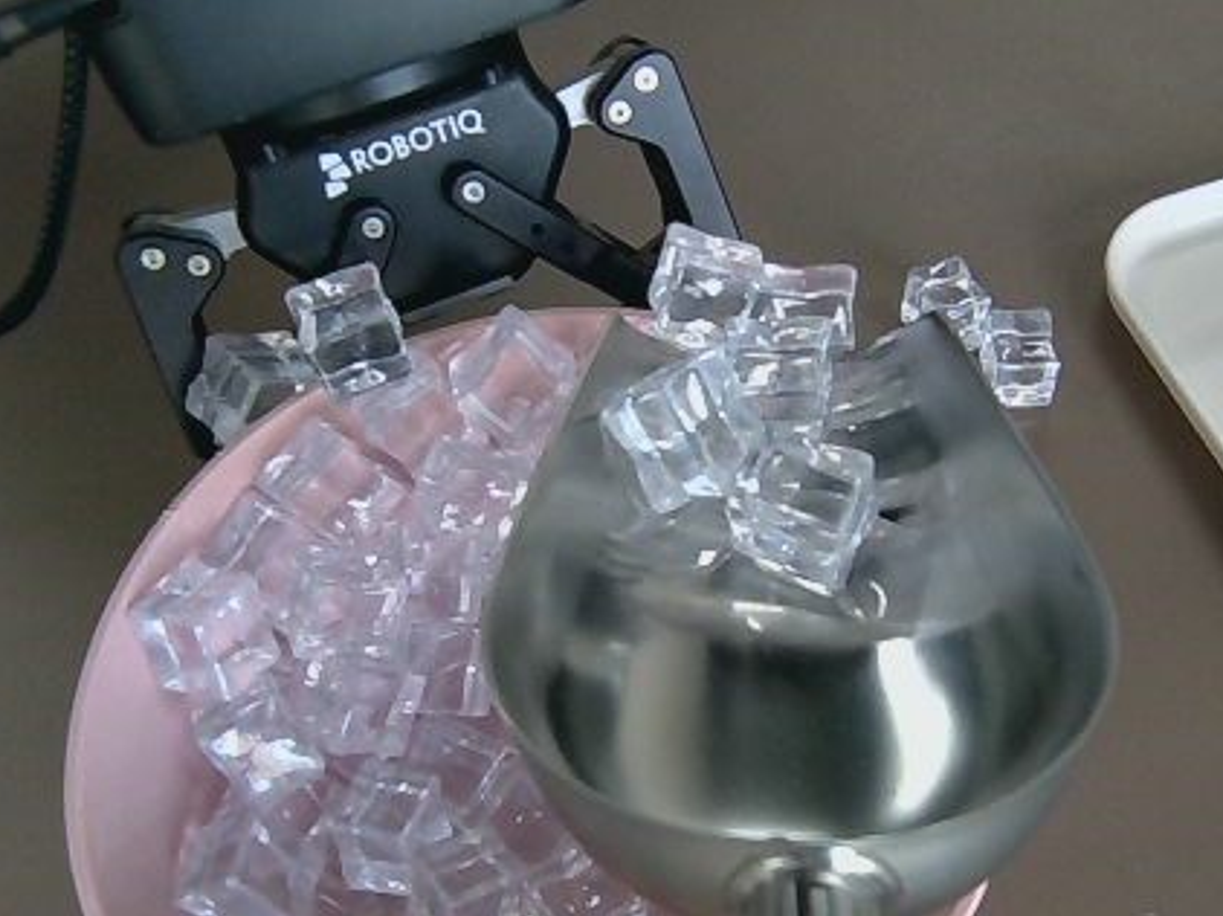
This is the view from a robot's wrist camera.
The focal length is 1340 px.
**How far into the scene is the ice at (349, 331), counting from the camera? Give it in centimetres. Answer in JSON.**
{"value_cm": 30.4}

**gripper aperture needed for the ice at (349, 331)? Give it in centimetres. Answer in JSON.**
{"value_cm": 2.2}

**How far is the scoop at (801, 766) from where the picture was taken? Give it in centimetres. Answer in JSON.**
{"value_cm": 15.4}

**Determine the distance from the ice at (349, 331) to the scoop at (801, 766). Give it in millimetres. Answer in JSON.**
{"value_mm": 194}

